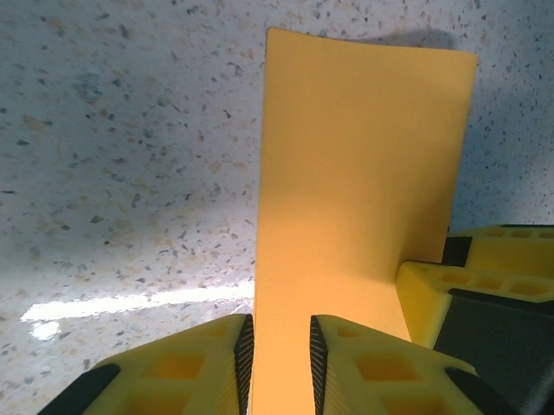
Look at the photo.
From the lens, the paper at (x=363, y=191) is about one hundred forty-nine millimetres away.
Of the surface at (x=48, y=363) and the surface at (x=472, y=47), the lower depth value goes to the surface at (x=48, y=363).
The surface at (x=388, y=75) sits deeper in the scene than the surface at (x=467, y=318), by twenty-four millimetres.
The surface at (x=172, y=312) and the paper at (x=363, y=191) sit about ninety-four millimetres from each other.
The surface at (x=424, y=138) lies at roughly one hundred fifty-one millimetres from the camera.
